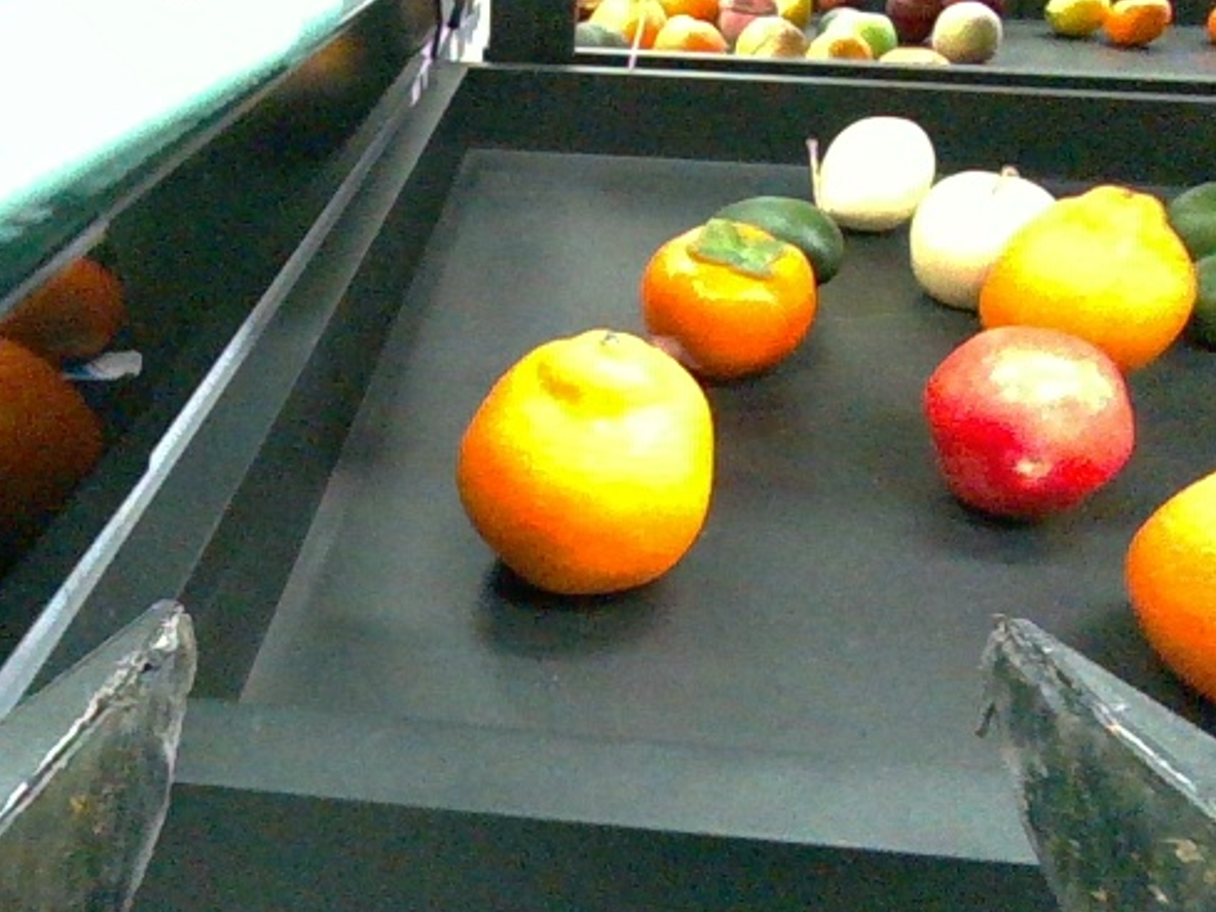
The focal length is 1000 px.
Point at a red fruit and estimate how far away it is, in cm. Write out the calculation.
Pixel: (1028, 418)
Endpoints: (932, 445), (1129, 392)
Apparent size = √((1129 − 932)² + (445 − 392)²) = 204 px
True size ≈ 7.8 cm
Depth = focal length × true size ÷ apparent size = 1000 × 7.8 ÷ 204 = 38.2 cm
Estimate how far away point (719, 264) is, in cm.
49.8
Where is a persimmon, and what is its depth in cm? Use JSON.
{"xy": [724, 299], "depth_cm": 49.4}
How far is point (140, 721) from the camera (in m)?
0.086
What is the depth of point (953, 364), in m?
0.422
